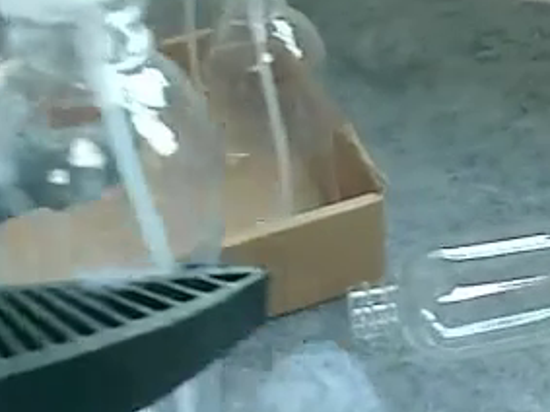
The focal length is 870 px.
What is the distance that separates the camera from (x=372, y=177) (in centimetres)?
30.4

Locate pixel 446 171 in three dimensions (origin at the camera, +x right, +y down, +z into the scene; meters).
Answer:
(0.072, -0.015, 0.369)

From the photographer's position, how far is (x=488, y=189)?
35.7 centimetres

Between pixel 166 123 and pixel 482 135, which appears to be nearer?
pixel 166 123

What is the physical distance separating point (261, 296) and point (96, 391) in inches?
1.34

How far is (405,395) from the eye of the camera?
27.8 cm

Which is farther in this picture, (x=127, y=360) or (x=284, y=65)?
(x=284, y=65)

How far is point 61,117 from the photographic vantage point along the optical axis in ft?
0.430

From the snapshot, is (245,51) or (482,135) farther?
(482,135)

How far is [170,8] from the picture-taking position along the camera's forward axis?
13.89 inches

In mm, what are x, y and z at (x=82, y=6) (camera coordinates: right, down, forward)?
(-26, -27, 124)

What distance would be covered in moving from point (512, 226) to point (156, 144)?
0.231 meters

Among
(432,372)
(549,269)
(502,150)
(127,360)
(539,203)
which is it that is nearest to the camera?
(127,360)

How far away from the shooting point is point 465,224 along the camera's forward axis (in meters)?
0.341

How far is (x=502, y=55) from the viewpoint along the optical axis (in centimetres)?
43.8

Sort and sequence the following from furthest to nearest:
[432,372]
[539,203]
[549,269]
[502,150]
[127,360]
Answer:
1. [502,150]
2. [539,203]
3. [549,269]
4. [432,372]
5. [127,360]

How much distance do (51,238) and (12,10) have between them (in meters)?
0.033

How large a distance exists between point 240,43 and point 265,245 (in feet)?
0.213

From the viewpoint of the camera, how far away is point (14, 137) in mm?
133

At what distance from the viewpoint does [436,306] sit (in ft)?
1.011

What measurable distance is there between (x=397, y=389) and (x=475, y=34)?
0.241 m

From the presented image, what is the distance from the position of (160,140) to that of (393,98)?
0.979ft

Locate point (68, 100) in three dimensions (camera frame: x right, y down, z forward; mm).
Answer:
(-29, -15, 130)
